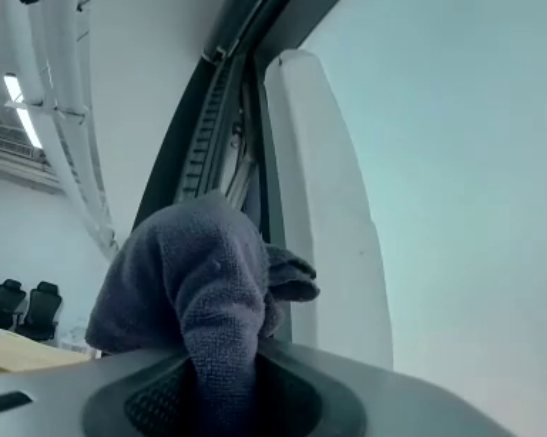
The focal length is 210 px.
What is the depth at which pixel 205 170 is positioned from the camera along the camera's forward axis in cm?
18.4

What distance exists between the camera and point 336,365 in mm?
72

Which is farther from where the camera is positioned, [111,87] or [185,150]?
[111,87]

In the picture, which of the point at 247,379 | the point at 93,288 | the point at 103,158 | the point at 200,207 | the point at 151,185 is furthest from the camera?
the point at 93,288

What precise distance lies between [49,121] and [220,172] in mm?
1184

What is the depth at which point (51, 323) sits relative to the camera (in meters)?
1.79

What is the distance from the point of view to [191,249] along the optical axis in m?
0.09

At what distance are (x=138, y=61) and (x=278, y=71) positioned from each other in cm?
33.3

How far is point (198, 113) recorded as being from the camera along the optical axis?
23.5 centimetres

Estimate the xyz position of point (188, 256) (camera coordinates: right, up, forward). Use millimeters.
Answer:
(-36, -16, 85)

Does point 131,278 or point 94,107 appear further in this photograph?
point 94,107

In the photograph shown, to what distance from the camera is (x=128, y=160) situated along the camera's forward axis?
66.6 cm

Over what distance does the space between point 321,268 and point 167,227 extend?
14.4cm

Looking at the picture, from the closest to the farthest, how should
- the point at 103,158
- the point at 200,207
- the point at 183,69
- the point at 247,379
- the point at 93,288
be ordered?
the point at 247,379 < the point at 200,207 < the point at 183,69 < the point at 103,158 < the point at 93,288

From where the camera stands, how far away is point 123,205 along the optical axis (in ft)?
3.29

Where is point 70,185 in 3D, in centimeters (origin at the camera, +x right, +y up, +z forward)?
(-146.7, 27.4, 115.9)

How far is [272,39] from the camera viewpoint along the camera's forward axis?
266 mm

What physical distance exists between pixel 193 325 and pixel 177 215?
0.161ft

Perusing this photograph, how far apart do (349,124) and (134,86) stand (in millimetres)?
507

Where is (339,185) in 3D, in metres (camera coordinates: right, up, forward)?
(0.064, 0.032, 0.209)

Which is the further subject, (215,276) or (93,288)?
(93,288)

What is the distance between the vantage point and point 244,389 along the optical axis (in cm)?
7.2

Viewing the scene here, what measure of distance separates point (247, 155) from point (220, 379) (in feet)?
0.69
